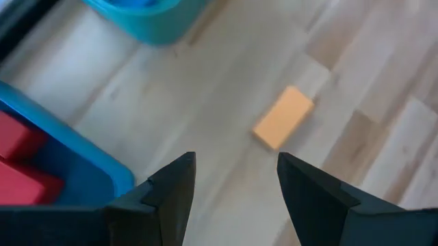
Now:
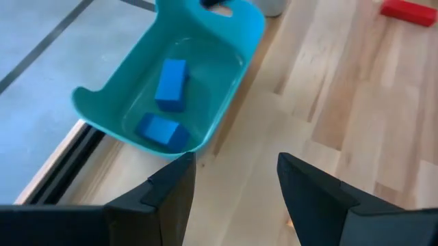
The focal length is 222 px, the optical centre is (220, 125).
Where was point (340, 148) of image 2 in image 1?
[330, 68]
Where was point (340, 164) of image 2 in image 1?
[325, 84]
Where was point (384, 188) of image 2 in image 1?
[362, 118]
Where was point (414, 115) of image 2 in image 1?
[425, 48]
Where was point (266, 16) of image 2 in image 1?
out of view
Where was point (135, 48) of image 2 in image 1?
out of view
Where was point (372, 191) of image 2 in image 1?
[349, 118]
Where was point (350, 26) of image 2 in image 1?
out of view
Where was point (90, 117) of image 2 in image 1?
out of view
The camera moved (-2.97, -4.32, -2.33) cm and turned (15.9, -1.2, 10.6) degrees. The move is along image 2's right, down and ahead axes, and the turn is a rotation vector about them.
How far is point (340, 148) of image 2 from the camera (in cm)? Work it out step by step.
Same point in image 1: (330, 68)
Lens distortion: small
Without the rotation = (330, 68) rotated by (-15.9, 1.2, -10.6) degrees = (325, 111)
Shift in y = 111 - 148 = -37 px
Pixels from centre = 111 - 125 = -14 px
Depth = (focal length * move down - pixels from centre * move ahead) / shift = (222 * (-4.32) - (-14) * (-2.33)) / (-37) = (-959.04 - 32.62) / (-37) = -991.66 / (-37) = 26.8 cm
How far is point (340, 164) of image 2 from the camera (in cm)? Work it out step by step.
Same point in image 1: (325, 84)
Lens distortion: small
Without the rotation = (325, 84) rotated by (-15.9, 1.2, -10.6) degrees = (325, 127)
Shift in y = 127 - 164 = -37 px
Pixels from centre = 127 - 125 = 2 px
Depth = (focal length * move down - pixels from centre * move ahead) / shift = (222 * (-4.32) - 2 * (-2.33)) / (-37) = (-959.04 - (-4.66)) / (-37) = -954.38 / (-37) = 25.8 cm
